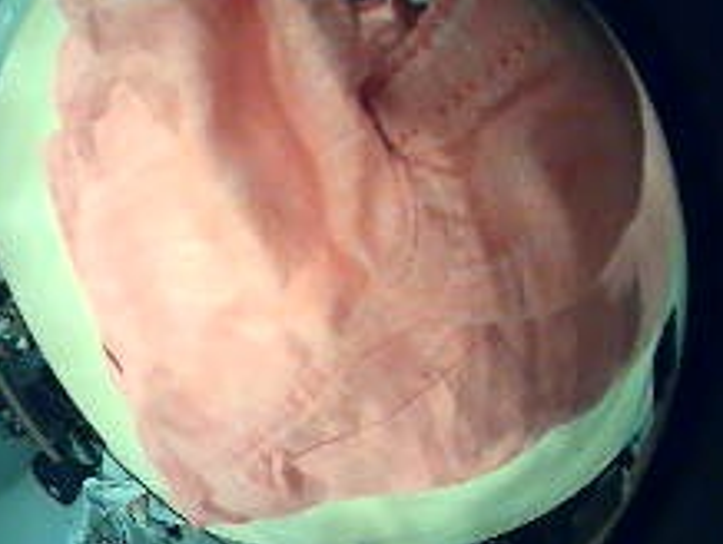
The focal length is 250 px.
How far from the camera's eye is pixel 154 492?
22.1 cm

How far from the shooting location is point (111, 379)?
12.9cm

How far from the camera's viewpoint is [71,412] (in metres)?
0.713

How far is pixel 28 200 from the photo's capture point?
0.237 feet

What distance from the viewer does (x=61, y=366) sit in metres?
0.135

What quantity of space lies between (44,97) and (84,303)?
175mm

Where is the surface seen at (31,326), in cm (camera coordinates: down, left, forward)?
(7.6, 40.6, 11.7)

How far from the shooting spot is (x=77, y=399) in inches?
6.05

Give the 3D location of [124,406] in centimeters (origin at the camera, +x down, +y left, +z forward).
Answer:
(13.7, 20.8, 14.1)

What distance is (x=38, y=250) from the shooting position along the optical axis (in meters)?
0.088

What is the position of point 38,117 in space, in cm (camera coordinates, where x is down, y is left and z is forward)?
(-13.0, 21.5, 5.4)

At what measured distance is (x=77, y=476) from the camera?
0.485m

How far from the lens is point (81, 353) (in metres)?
0.123
